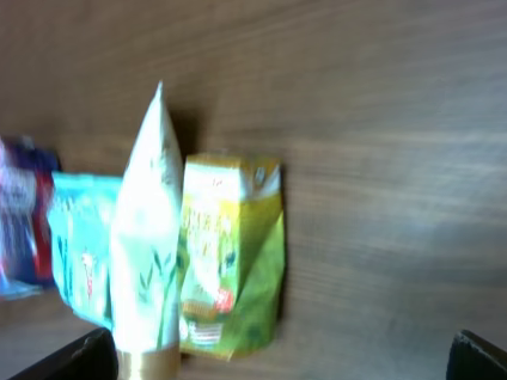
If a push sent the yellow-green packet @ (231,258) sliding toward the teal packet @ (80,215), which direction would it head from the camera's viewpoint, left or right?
left
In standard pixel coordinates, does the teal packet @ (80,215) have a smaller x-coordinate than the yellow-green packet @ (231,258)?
yes
